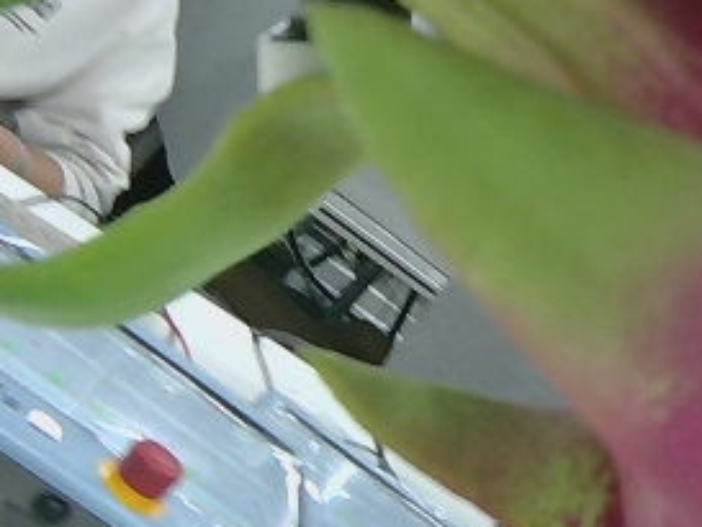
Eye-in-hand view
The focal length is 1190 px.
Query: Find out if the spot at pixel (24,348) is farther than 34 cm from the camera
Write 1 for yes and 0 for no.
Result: 1
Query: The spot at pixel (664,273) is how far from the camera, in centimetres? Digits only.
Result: 8.9
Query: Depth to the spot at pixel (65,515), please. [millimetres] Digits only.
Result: 556
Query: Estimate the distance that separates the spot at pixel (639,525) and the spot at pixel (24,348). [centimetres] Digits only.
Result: 55.2
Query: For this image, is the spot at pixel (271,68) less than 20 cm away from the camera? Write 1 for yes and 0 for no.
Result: 1
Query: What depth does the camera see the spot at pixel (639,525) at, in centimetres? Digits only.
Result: 9.9
